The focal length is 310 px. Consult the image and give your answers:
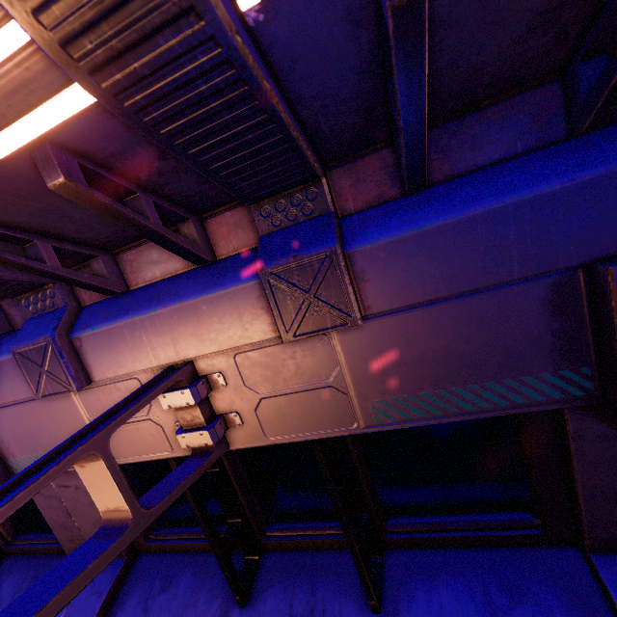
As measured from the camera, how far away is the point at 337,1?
783 mm

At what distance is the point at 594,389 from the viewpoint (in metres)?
1.39

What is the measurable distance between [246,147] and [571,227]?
129 centimetres

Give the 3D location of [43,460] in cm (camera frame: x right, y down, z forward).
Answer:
(-99, 57, 115)

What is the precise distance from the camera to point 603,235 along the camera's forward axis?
1205 millimetres

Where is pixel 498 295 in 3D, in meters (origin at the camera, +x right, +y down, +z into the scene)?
(0.84, -0.06, 1.36)

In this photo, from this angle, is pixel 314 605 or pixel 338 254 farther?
pixel 314 605

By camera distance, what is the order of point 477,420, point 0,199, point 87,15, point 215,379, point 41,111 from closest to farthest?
point 87,15
point 41,111
point 0,199
point 215,379
point 477,420

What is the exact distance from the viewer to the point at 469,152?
4.49ft

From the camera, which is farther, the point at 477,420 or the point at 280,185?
the point at 477,420

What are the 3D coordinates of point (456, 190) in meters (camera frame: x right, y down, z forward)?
(0.66, -0.52, 1.37)

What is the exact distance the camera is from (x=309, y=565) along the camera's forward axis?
2.71m

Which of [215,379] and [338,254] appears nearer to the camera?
[338,254]

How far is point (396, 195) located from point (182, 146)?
96 centimetres

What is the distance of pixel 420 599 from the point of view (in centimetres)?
228

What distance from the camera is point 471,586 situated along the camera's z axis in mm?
2232

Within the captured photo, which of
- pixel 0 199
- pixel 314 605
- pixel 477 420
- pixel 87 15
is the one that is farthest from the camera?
pixel 314 605

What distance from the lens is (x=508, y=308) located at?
1.37m

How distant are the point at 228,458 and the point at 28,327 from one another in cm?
185

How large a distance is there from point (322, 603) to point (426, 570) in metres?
0.87

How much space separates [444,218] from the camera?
132cm

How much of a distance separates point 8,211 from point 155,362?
1.00 metres

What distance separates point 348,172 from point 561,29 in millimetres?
843
